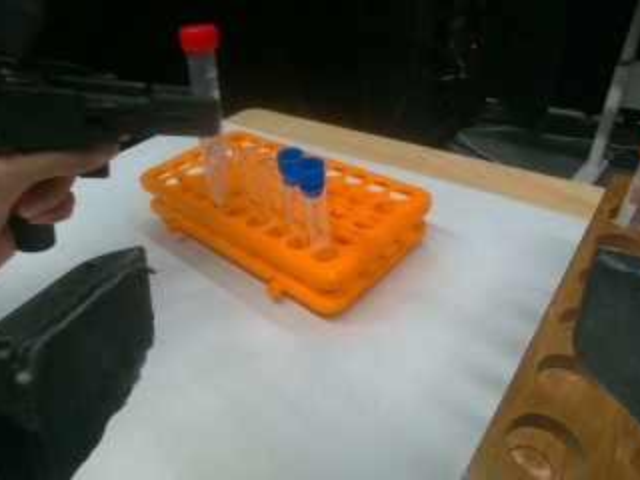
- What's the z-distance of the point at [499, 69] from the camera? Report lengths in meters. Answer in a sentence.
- The distance from the camera to the point at [499, 69] comes out to 1.88 metres.
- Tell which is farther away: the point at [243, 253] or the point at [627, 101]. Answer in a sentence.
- Of the point at [243, 253] and the point at [627, 101], the one with the larger depth is the point at [627, 101].
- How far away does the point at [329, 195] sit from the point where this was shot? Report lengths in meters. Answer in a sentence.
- The distance from the camera to the point at [329, 195] is 0.35 metres.
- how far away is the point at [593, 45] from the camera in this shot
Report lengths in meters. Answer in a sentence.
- The scene depth at the point at [593, 45] is 1.79 metres.
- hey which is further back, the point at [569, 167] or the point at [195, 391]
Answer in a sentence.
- Checking the point at [569, 167] against the point at [195, 391], the farther from the camera turns out to be the point at [569, 167].
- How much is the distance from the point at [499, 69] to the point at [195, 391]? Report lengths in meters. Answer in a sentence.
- A string stretched from the point at [499, 69] to the point at [195, 391] would measure 2.01 metres.
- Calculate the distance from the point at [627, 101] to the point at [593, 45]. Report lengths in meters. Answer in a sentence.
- The point at [627, 101] and the point at [593, 45] sit about 0.52 metres from each other.
